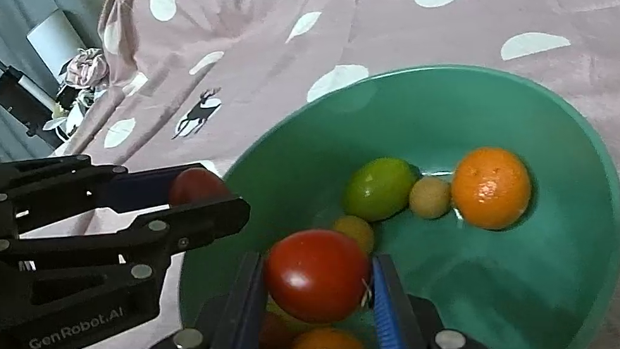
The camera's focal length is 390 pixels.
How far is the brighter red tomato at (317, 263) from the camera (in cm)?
11.7
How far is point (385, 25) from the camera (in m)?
0.437
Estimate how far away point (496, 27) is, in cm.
35.1
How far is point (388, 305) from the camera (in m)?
0.092
